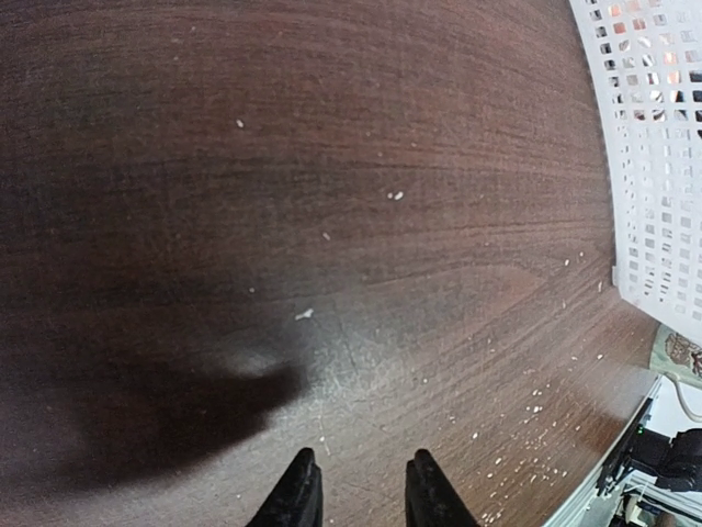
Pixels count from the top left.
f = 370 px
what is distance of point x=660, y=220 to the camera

About 18.5 centimeters.

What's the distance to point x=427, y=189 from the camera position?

About 12.4 centimeters.

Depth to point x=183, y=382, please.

About 8.9 centimeters.

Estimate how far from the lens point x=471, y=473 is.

About 17.3 centimeters.

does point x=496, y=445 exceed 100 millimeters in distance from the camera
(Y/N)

Y.

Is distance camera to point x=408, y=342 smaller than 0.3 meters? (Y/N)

Y.

